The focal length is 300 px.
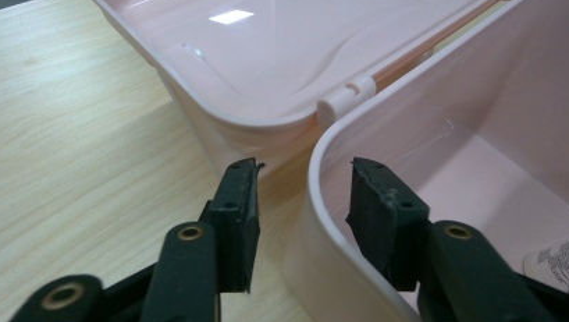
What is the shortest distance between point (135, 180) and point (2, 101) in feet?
0.429

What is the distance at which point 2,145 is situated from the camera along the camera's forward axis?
0.212 m

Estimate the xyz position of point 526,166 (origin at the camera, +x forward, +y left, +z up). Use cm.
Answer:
(24.6, -19.7, -0.4)

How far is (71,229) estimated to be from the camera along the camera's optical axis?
190 mm

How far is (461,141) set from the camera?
256mm

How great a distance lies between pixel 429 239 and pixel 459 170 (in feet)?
0.668

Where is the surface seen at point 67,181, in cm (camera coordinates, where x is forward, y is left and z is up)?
(20.4, 14.9, -1.4)

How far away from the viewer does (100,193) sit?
20.3cm

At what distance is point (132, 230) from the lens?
0.193 m

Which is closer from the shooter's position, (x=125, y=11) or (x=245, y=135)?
(x=245, y=135)

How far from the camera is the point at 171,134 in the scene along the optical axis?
23.1cm

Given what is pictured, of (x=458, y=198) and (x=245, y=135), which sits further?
(x=458, y=198)

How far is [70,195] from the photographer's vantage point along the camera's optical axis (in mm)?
200

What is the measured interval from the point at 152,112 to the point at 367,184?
205 millimetres

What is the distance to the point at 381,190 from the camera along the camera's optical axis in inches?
3.17

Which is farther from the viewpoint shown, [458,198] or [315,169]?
[458,198]

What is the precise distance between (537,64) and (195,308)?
259 millimetres
